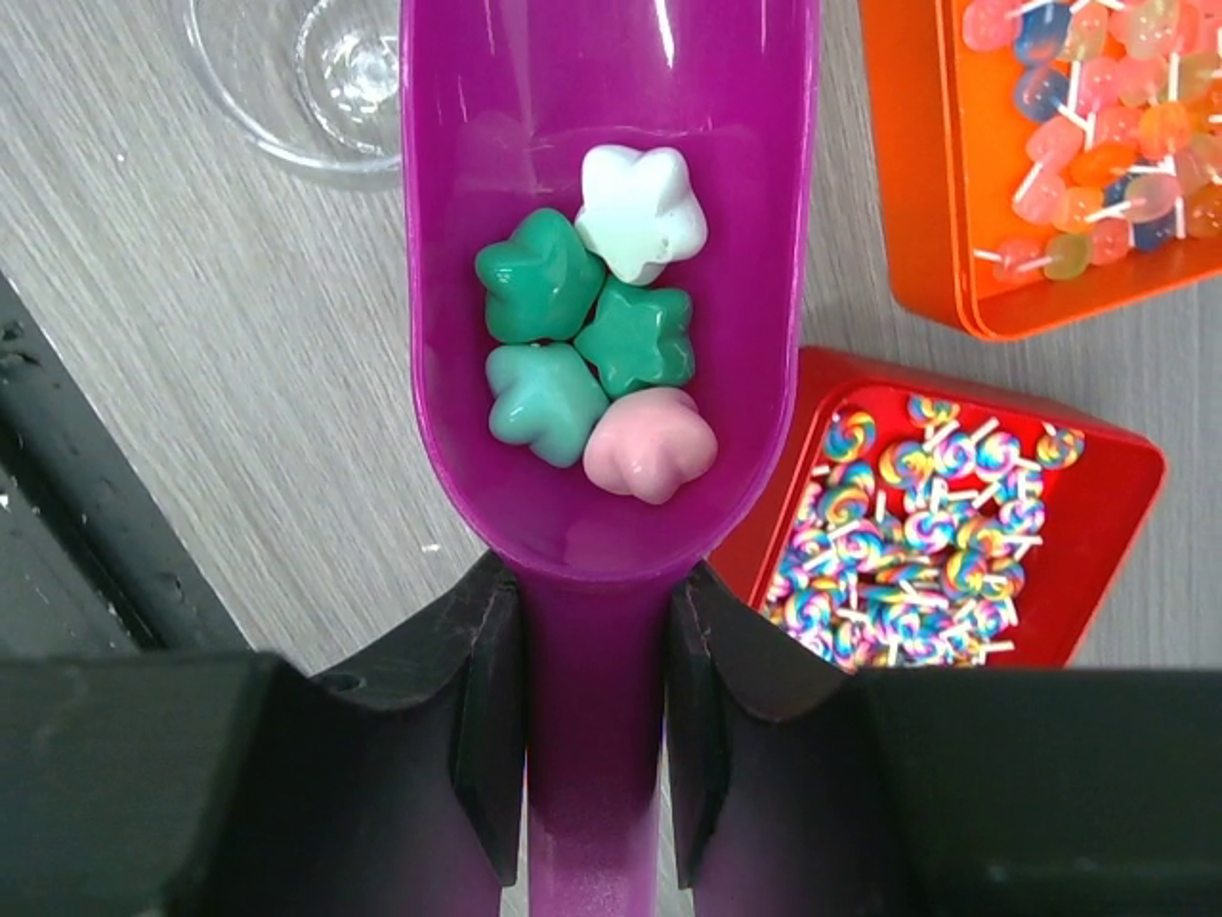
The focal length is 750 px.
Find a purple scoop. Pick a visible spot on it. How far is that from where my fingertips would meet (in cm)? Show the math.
Where the fingertips would meet: pixel (599, 548), depth ≈ 14.9 cm
Purple scoop: pixel (596, 707), depth ≈ 11.4 cm
Ahead = object depth - fingertip depth = 11.4 - 14.9 = -3.5 cm
Right of the fingertips ≈ 0.0 cm
Down from the fingertips ≈ 2.0 cm
Straight-line distance = √(ahead² + right² + down²) = √((-3.5)² + 0.0² + 2.0²) = 4.0 cm
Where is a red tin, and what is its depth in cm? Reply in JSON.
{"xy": [1127, 497], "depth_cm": 35.9}
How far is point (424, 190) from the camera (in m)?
0.108
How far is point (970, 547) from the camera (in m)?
0.391
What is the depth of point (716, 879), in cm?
7.8
